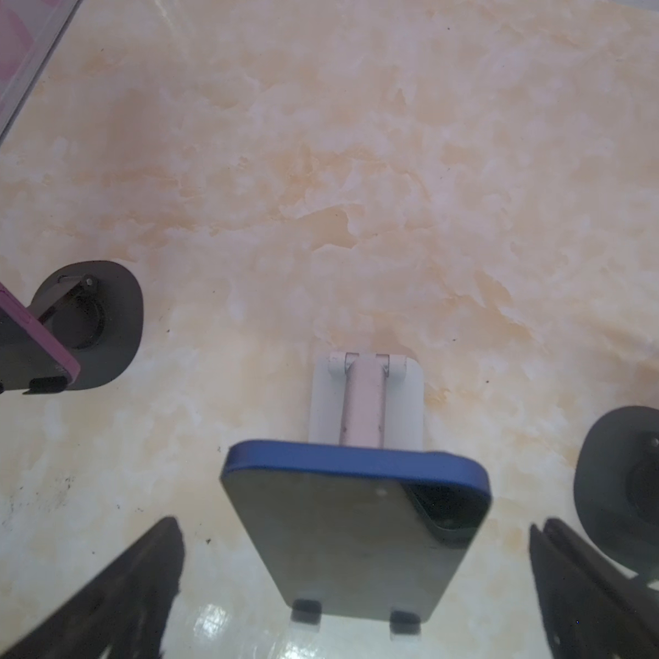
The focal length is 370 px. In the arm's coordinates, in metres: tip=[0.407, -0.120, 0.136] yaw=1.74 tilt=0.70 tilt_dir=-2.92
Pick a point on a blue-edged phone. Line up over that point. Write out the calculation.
Blue-edged phone: pixel (361, 523)
Where the gripper would land: (354, 531)
Error right in the image ≈ 0.001 m
Error up in the image ≈ 0.002 m
Image right, in the arm's axes = (cos(yaw), sin(yaw)) = (cos(1.74), sin(1.74)) = (-0.168, 0.986)
Image up, in the arm's axes = (-sin(yaw), cos(yaw)) = (-0.986, -0.168)
Move = error right · image right + error up · image up = 0.001 · (-0.168, 0.986) + 0.002 · (-0.986, -0.168) = (-0.002, 0.001) m
New position = tip + move = (0.407, -0.120) + (-0.002, 0.001) = (0.405, -0.119) m
Distance to move = √((-0.002)² + 0.001²) = 0.002 m
Lined up before the move (within 0.02 m)? 0.002 < 0.02, so yes
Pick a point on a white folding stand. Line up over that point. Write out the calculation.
White folding stand: pixel (368, 390)
Where the gripper would land: (354, 531)
Error right in the image ≈ 0.003 m
Error up in the image ≈ 0.044 m
Image right, in the arm's axes = (cos(yaw), sin(yaw)) = (cos(1.74), sin(1.74)) = (-0.168, 0.986)
Image up, in the arm's axes = (-sin(yaw), cos(yaw)) = (-0.986, -0.168)
Move = error right · image right + error up · image up = 0.003 · (-0.168, 0.986) + 0.044 · (-0.986, -0.168) = (-0.044, -0.004) m
New position = tip + move = (0.407, -0.120) + (-0.044, -0.004) = (0.363, -0.124) m
Distance to move = √((-0.044)² + (-0.004)²) = 0.044 m
Lined up before the move (within 0.02 m)? 0.044 ≥ 0.02, so no
